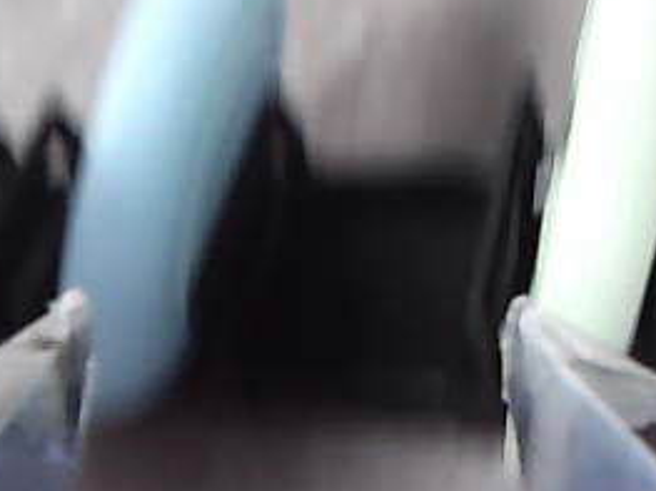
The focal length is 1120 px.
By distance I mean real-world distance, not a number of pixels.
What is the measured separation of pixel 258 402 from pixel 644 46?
0.25m

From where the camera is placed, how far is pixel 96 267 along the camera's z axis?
346mm

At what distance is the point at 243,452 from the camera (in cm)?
46.4

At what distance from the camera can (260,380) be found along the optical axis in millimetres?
453

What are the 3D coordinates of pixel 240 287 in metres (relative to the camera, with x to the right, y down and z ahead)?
(-0.036, 0.017, 0.461)

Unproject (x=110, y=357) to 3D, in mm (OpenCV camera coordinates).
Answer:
(-72, 37, 377)

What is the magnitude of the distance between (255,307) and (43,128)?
138mm

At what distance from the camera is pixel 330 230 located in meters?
0.50

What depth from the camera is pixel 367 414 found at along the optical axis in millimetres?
445

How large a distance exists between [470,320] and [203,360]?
0.354 feet

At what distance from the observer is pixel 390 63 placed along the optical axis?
1.831ft

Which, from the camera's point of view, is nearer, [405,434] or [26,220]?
[405,434]

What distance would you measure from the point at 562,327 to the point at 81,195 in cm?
23.3

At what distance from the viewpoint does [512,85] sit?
51.7cm

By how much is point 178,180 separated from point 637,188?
0.15 meters

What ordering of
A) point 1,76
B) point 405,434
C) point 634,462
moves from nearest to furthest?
point 634,462, point 405,434, point 1,76

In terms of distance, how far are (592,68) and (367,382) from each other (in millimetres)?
208

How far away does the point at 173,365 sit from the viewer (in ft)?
1.41

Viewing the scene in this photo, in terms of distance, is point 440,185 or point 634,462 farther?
point 440,185

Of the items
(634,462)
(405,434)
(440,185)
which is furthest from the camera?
(440,185)

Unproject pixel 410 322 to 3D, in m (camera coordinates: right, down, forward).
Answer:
(0.033, 0.031, 0.461)

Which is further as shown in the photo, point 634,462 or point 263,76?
point 263,76

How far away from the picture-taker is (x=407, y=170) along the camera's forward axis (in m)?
0.49
